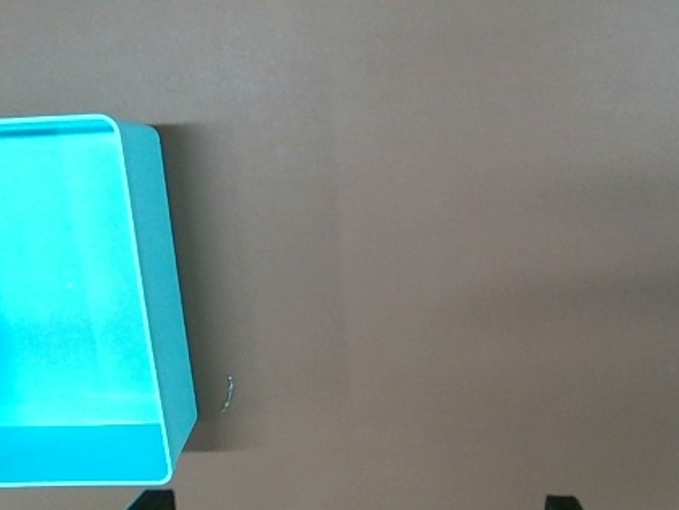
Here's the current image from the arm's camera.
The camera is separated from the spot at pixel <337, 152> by 58 cm.
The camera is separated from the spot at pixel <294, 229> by 60 cm.
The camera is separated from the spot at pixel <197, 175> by 60 cm.
